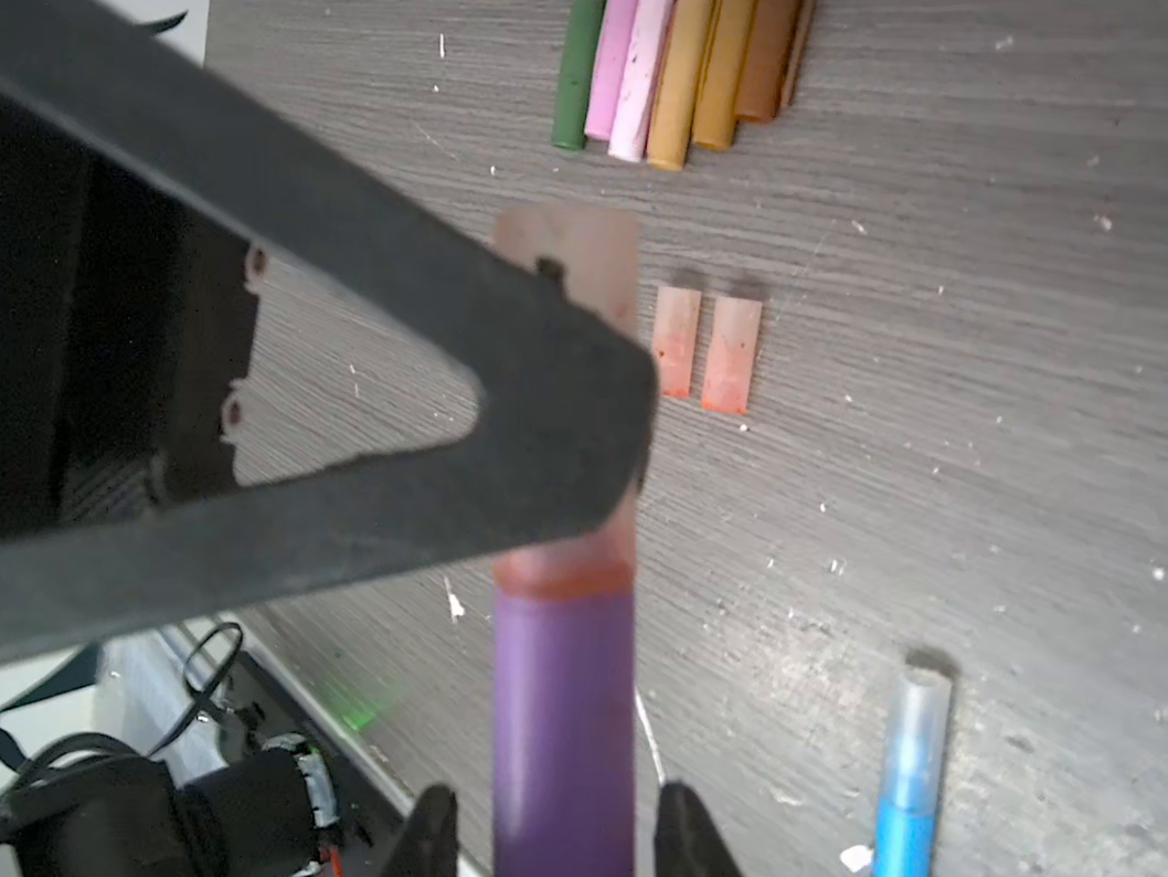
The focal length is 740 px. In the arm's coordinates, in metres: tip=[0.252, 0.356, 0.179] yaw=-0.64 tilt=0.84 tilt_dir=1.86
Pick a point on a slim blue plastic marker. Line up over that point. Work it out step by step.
Slim blue plastic marker: at (906, 834)
Where the gripper would land: (952, 583)
Gap right in the picture ~ -0.009 m
Gap up in the picture ~ -0.067 m
Picture right, in the arm's axes = (cos(yaw), sin(yaw)) = (cos(-0.64), sin(-0.64)) = (0.802, -0.597)
Picture up, in the arm's axes = (-sin(yaw), cos(yaw)) = (0.597, 0.802)
Move = gap right * picture right + gap up * picture up = -0.009 * (0.802, -0.597) + (-0.067) * (0.597, 0.802) = (-0.047, -0.048) m
New position = tip + move = (0.252, 0.356) + (-0.047, -0.048) = (0.205, 0.308) m
Distance to move = sqrt((-0.047)**2 + (-0.048)**2) = 0.067 m
Lined up to begin with (within 0.02 m)? 0.067 >= 0.02, so no
